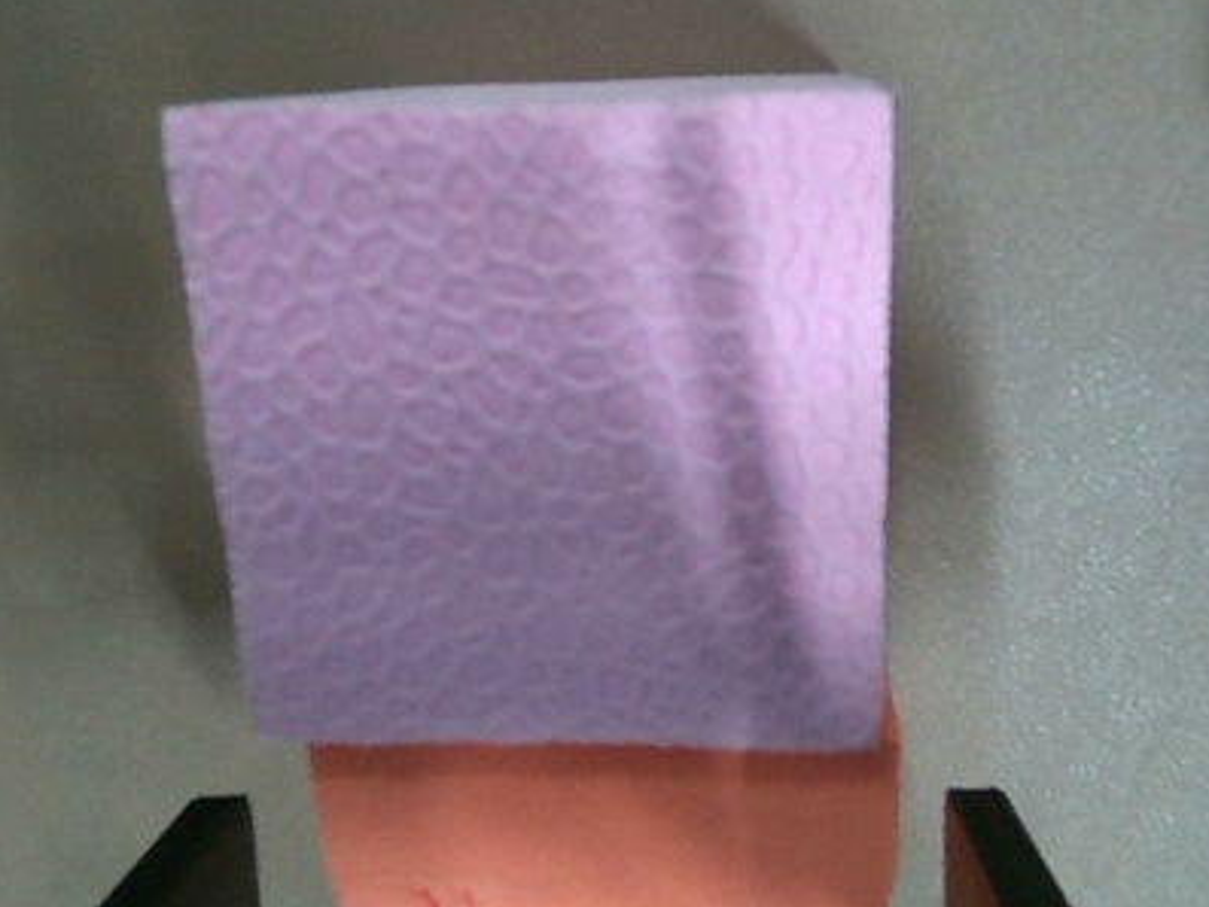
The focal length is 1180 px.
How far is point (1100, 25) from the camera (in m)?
0.147
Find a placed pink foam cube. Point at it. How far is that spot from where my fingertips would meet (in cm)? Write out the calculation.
Where the fingertips would meet: pixel (602, 808), depth ~ 16.4 cm
Placed pink foam cube: pixel (540, 345), depth ~ 10.3 cm
Forward = object depth - fingertip depth = 10.3 - 16.4 = -6.1 cm
Right of the fingertips ~ -0.1 cm
Down from the fingertips ~ -6.3 cm
Distance = sqrt(forward**2 + right**2 + down**2) = sqrt((-6.1)**2 + (-0.1)**2 + (-6.3)**2) = 8.8 cm
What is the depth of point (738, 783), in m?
0.124
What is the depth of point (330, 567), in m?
0.110
